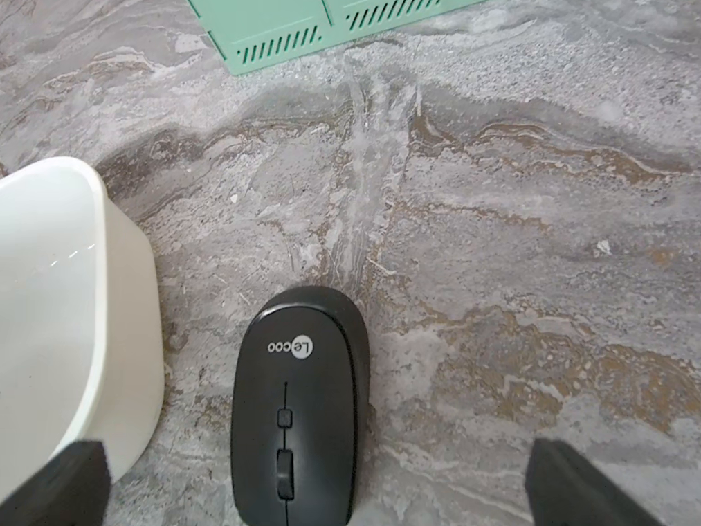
Give the along-axis distance from the fingertip plane to the black mouse at x=295, y=416. Measure in inches.
3 inches.
which way to nudge the arm for the black mouse at x=295, y=416, left or right
Left.
